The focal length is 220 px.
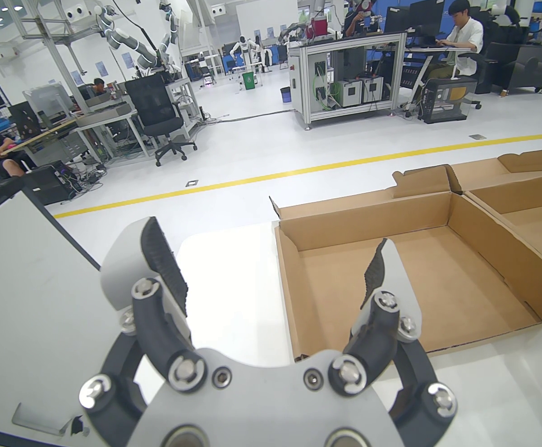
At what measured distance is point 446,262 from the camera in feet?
1.098

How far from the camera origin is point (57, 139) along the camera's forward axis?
2981 mm

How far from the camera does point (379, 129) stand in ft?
8.751

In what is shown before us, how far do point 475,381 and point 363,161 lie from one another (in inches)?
88.07

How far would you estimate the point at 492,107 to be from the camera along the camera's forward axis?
2739mm

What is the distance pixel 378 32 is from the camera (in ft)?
9.042

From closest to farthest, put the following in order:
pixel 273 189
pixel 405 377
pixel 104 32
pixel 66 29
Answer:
pixel 405 377, pixel 273 189, pixel 104 32, pixel 66 29

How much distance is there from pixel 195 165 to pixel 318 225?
106.71 inches

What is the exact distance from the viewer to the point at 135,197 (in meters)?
2.429

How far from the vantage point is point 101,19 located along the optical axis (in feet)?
8.085

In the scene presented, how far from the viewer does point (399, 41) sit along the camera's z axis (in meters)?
2.494

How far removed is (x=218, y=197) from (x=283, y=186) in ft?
2.072

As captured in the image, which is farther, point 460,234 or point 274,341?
point 460,234

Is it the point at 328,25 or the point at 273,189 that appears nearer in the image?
the point at 273,189

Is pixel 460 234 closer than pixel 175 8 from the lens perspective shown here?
Yes

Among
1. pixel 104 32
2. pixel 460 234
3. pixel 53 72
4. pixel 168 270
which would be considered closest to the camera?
pixel 168 270

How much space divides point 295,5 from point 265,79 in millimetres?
1713

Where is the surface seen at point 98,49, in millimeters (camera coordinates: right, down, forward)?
(-3218, -3260, 3705)

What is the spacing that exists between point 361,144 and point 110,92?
13.473 ft

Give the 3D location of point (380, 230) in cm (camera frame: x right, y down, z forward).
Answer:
(20.1, 1.3, 39.4)

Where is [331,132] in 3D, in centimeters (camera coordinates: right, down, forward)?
(78.2, -118.6, 281.5)

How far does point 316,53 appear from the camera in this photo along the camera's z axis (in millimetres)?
2665

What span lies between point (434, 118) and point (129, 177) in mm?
4028
